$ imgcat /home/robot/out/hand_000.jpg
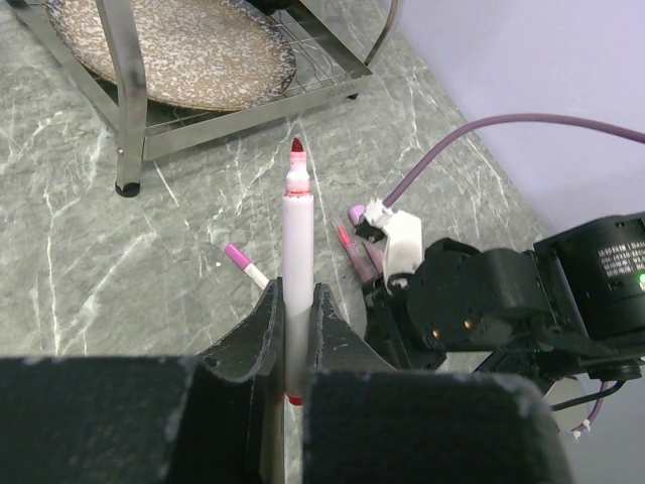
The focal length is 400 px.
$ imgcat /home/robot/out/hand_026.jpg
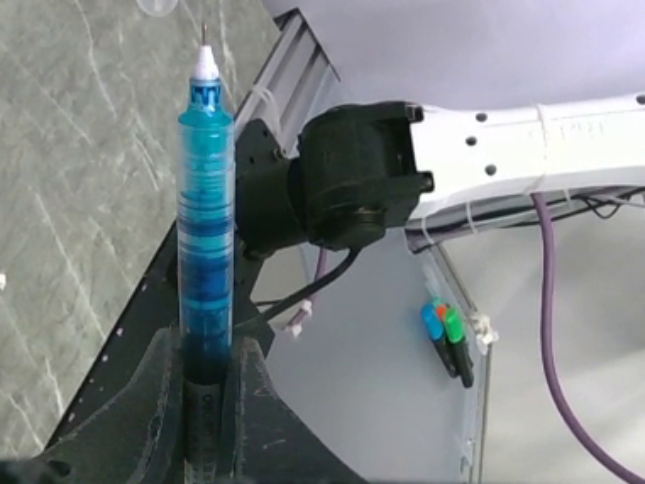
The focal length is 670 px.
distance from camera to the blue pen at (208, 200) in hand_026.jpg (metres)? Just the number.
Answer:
0.108
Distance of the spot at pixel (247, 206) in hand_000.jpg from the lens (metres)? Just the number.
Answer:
0.460
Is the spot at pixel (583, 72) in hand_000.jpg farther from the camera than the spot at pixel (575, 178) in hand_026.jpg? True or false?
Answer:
True.
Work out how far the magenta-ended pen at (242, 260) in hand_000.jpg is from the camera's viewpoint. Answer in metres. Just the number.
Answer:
0.419
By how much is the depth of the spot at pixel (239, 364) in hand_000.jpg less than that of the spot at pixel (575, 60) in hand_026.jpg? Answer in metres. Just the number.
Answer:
0.618
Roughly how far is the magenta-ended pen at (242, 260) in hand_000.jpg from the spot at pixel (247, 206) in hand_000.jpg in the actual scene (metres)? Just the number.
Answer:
0.074
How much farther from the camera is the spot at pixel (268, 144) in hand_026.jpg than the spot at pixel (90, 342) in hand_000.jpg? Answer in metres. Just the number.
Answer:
0.238
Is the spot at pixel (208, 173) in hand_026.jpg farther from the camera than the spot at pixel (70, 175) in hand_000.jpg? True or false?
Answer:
False.
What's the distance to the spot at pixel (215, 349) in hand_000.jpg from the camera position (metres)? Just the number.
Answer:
0.083
